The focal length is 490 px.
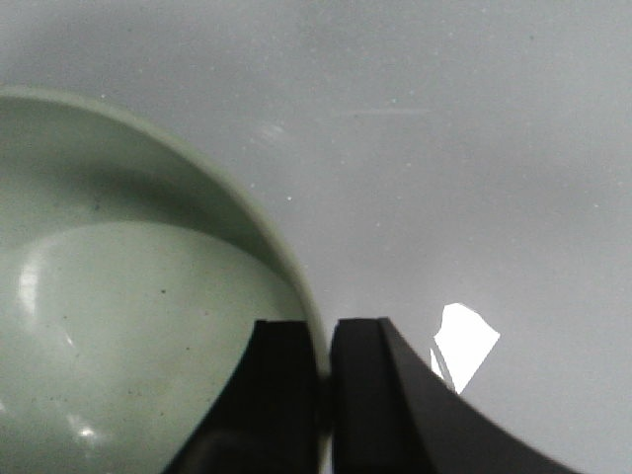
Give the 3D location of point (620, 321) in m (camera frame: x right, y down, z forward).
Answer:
(0.094, 0.029, 0.150)

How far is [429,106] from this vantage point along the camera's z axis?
146 millimetres

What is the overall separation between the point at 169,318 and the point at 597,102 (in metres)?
0.14

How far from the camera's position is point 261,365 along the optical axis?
0.296 feet

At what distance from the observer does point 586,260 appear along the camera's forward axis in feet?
0.49

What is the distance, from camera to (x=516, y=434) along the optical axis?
0.525ft

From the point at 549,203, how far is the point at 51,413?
0.536 feet

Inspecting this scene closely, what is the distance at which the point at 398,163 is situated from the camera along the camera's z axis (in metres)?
0.15

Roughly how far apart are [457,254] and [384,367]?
7.1 cm

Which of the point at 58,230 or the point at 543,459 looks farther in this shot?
the point at 58,230

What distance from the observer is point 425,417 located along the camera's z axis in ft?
0.24

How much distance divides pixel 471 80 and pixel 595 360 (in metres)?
0.10

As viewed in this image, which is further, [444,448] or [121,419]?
[121,419]

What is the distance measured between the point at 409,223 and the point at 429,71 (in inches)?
1.81

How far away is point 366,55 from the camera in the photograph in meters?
0.15

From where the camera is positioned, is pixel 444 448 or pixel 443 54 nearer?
pixel 444 448

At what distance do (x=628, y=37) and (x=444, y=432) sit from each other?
4.93 inches

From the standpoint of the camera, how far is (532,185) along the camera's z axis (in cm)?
14.6

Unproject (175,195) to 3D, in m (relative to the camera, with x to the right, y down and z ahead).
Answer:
(-0.042, -0.009, 0.149)

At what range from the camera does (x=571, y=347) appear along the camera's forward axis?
15.3 centimetres

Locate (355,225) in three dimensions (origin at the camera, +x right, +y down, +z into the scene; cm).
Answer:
(1.4, 0.0, 15.5)
